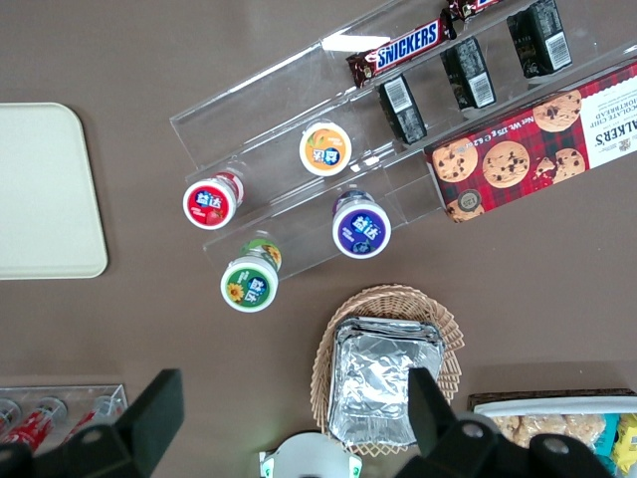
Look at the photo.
Measured from the camera, pixel (407, 213) is 0.542 m away.
The distance from pixel (210, 73) to pixel (348, 371) is 0.462 m.
Pixel (280, 107) and pixel (378, 260) sit about 0.269 m from each other.
Of pixel (167, 115) and pixel (501, 345), the lower depth value goes to pixel (167, 115).
From where the picture was taken, pixel (280, 107) is about 0.545 m away.
The camera sees pixel (378, 260) at a depth of 0.613 m.
